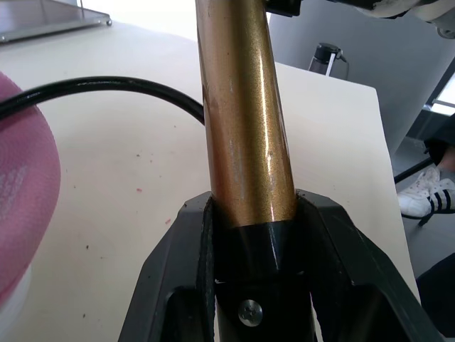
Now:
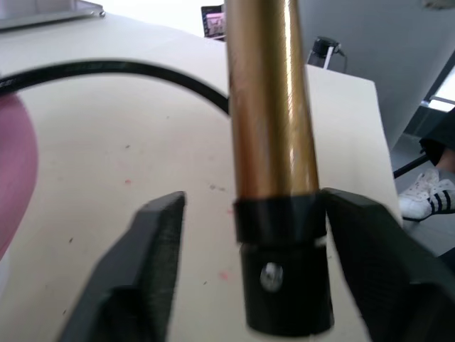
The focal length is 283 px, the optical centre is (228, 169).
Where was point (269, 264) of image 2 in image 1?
moved
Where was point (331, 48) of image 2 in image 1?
[333, 54]
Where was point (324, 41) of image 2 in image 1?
[326, 47]
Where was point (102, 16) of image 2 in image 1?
[109, 24]
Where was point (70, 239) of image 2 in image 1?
[86, 245]
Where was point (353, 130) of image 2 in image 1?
[355, 138]
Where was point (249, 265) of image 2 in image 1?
on the gripper
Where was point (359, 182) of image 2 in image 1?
[361, 190]
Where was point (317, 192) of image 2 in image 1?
on the gripper
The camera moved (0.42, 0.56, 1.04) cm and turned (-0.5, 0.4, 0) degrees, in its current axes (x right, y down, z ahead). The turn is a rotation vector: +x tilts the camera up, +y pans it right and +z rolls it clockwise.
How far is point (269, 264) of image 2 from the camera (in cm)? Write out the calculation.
Same point in image 1: it moved, so can't triangulate
Depth by eye ≈ 8.0 cm
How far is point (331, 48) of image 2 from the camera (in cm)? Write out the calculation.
Same point in image 1: (333, 54)
Lens distortion: small
Corrected for the turn = (333, 54) rotated by (0.5, -0.4, 0) degrees = (331, 51)
Parallax in y = 51 − 48 = 3 px, too small to triangulate
Depth by eye ≈ 73.1 cm
